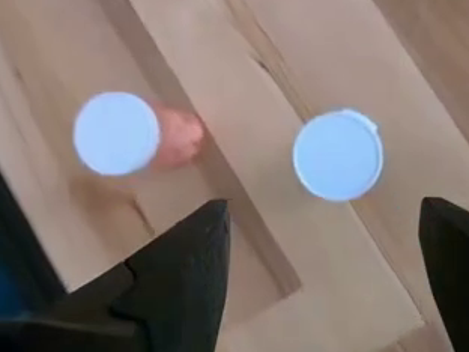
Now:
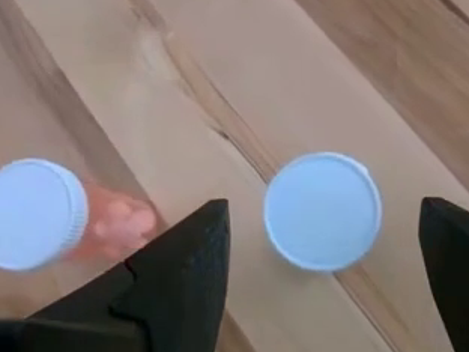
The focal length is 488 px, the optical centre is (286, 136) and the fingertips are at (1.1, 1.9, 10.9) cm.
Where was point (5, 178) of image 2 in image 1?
[100, 106]
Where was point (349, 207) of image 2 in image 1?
[358, 158]
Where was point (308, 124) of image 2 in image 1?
[336, 64]
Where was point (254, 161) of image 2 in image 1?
[286, 91]
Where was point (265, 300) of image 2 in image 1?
[290, 211]
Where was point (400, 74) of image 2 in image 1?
[421, 26]
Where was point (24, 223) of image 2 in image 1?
[116, 143]
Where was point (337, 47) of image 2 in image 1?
out of view
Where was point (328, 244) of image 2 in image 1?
[339, 182]
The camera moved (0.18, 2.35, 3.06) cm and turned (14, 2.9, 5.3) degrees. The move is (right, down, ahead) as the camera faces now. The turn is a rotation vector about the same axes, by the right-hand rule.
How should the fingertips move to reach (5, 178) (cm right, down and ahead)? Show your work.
Same point in image 1: (100, 106)
Lens distortion: small
Corrected for the turn = (100, 106) rotated by (-14, -2.9, -5.3) degrees = (71, 246)
Disparity in y = 246 − 178 = 68 px
Pixels from centre = 246 − 136 = 110 px
Depth = (focal length × move down − pixels from centre × move ahead) ÷ disparity = (488 × 2.35 − 110 × 3.06) ÷ 68 = (1146.8 − 336.6) ÷ 68 = 810.2 ÷ 68 = 11.9 cm
Right of the camera = (x − centre x) × depth ÷ focal length = (5 − 286) × 11.9 ÷ 488 = -6.9 cm
Down from the camera = (y − centre y) × depth ÷ focal length = (178 − 136) × 11.9 ÷ 488 = 1.0 cm
Offset = (right, down, depth) − fingertips = (-6.9, 1.0, 11.9) − (1.1, 1.9, 10.9) = (-8.0, -0.9, 1.0) cm
Between the fingers? no
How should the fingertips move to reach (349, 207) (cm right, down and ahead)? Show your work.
Same point in image 1: (358, 158)
Lens distortion: small
Corrected for the turn = (358, 158) rotated by (-14, -2.9, -5.3) degrees = (343, 275)
Disparity in y = 275 − 207 = 68 px
Pixels from centre = 275 − 136 = 139 px
Depth = (focal length × move down − pixels from centre × move ahead) ÷ disparity = (488 × 2.35 − 139 × 3.06) ÷ 68 = (1146.8 − 425.34) ÷ 68 = 721.46 ÷ 68 = 10.6 cm
Right of the camera = (x − centre x) × depth ÷ focal length = (349 − 286) × 10.6 ÷ 488 = 1.4 cm
Down from the camera = (y − centre y) × depth ÷ focal length = (207 − 136) × 10.6 ÷ 488 = 1.5 cm
Offset = (right, down, depth) − fingertips = (1.4, 1.5, 10.6) − (1.1, 1.9, 10.9) = (0.3, -0.4, -0.3) cm
Between the fingers? yes
